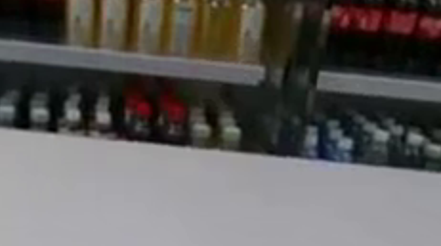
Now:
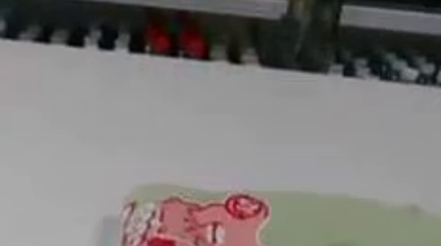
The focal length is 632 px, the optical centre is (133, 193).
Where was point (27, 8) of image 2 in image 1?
[7, 73]
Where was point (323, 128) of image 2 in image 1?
[352, 227]
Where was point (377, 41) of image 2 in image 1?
[349, 104]
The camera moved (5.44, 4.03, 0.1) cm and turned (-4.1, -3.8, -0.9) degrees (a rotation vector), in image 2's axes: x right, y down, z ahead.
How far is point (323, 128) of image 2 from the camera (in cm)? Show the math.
In image 1: (352, 227)
Lens distortion: small
With the camera's turn undone = (352, 227) rotated by (4.1, 3.8, 0.9) degrees = (400, 186)
Disparity in x = 400 - 323 = 77 px
Pixels from centre = 400 - 133 = 267 px
Depth = (focal length * move right - pixels from centre * move ahead) / disparity = (632 * 5.44 - 267 * 0.1) / 77 = (3438.08 - 26.7) / 77 = 3411.38 / 77 = 44.3 cm
